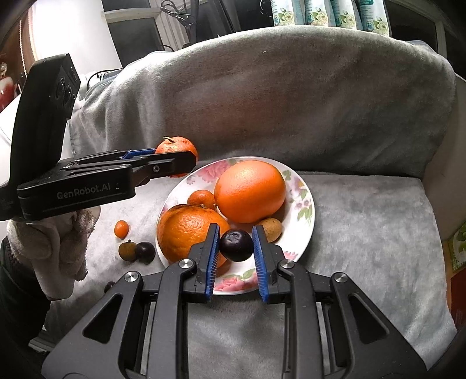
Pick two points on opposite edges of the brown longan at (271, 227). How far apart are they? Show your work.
True size ≈ 2.4 cm
Edge pixels: (266, 218), (278, 239)
Size in the image = √((278 − 266)² + (239 − 218)²) = 24 px
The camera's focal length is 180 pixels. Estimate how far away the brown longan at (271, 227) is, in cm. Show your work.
Distance = focal length × true size ÷ size in the image = 180 × 2.4 ÷ 24 = 18.0 cm
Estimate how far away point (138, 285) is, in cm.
5.9
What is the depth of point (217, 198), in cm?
17.9
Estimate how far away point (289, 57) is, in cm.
14.4
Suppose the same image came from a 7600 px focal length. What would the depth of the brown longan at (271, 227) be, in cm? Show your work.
Distance = focal length × true size ÷ size in the image = 7600 × 2.4 ÷ 24 = 760.0 cm
